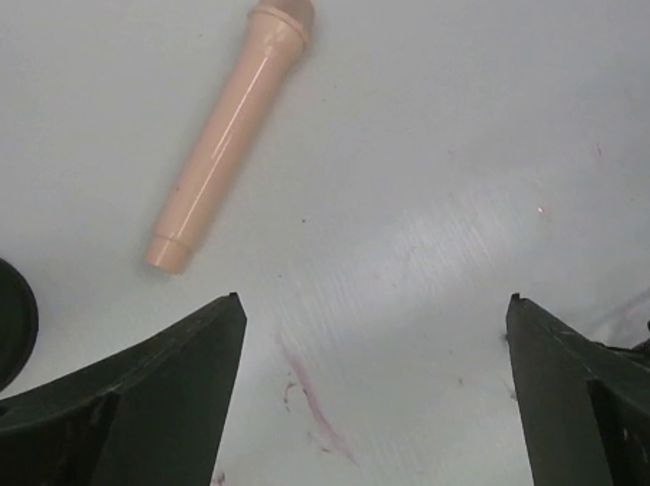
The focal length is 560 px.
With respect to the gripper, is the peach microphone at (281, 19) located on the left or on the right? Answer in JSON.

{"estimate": "left"}

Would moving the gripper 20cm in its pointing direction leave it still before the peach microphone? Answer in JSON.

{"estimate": true}

